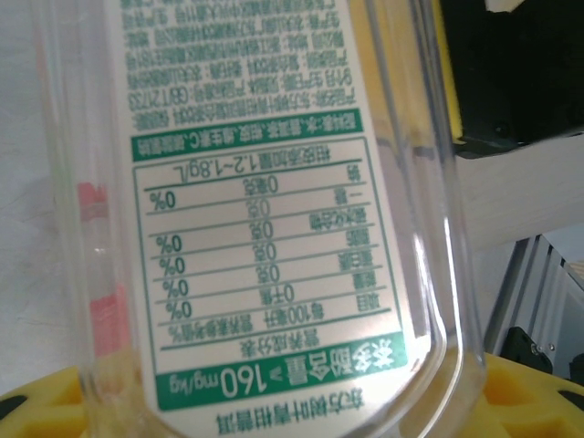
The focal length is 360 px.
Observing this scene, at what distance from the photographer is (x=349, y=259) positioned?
2.50 inches

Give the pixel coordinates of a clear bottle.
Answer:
(265, 210)

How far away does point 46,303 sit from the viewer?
9.28 inches

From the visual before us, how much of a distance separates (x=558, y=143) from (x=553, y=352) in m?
0.34

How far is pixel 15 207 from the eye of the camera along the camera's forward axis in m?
0.25

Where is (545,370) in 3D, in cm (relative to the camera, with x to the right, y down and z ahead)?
(31.7, 18.4, 43.5)

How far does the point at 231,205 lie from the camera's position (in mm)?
63

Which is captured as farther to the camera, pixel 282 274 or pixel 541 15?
pixel 541 15

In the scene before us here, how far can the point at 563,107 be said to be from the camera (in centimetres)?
9.7

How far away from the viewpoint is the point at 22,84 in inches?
11.32

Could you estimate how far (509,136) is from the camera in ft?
0.36

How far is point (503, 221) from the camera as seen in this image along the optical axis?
351 millimetres

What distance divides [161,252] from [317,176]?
0.100 feet

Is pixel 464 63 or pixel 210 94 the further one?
pixel 464 63

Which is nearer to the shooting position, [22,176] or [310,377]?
[310,377]

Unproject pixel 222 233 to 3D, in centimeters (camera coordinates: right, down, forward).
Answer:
(-1.1, 0.2, 6.2)

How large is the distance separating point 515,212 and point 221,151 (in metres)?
0.35
